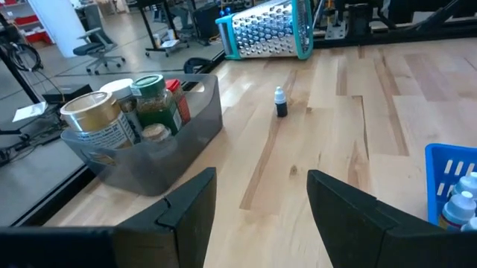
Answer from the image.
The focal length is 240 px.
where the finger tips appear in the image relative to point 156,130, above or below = below
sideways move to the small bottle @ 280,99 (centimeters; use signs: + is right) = +5
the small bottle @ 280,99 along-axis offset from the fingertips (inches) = 11
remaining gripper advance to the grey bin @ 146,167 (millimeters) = 142
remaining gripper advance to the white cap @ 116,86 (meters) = 0.22
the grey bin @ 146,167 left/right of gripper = left
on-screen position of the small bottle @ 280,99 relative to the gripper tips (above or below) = above
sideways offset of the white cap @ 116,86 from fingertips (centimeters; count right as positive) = -18
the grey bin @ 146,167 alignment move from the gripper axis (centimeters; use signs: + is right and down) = (-11, +7)
